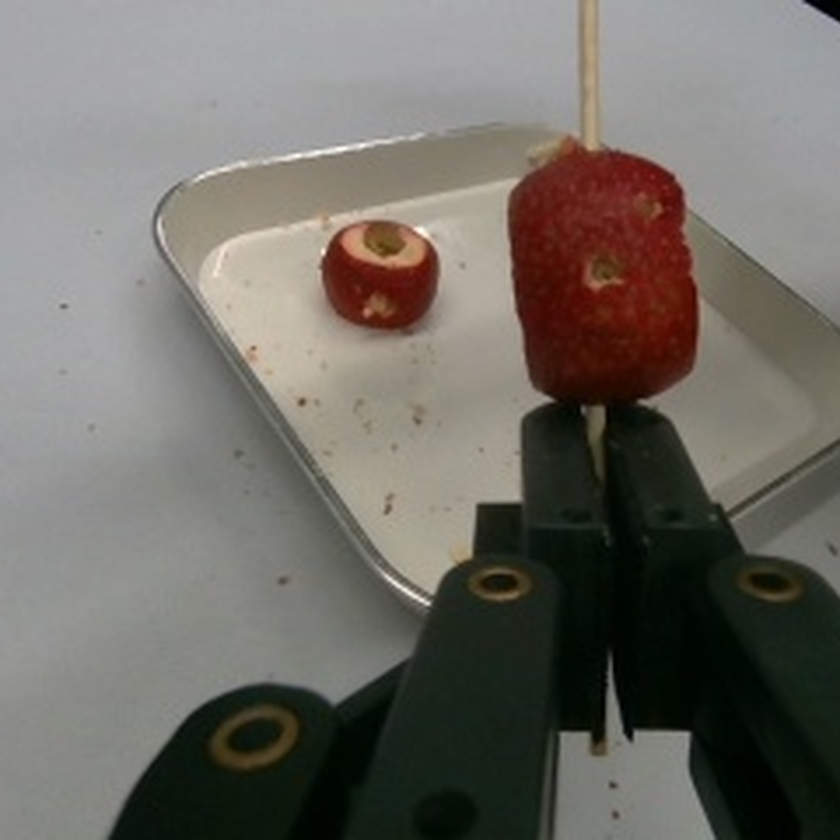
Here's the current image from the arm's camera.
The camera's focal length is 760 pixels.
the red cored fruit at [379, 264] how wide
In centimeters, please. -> Looks like 2.7 centimeters.
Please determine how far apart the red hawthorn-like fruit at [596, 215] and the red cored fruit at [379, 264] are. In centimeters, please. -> Somewhere around 11.6 centimeters.
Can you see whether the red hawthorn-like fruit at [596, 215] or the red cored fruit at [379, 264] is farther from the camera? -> That would be the red cored fruit.
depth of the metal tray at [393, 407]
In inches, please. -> The depth is 7.0 inches.
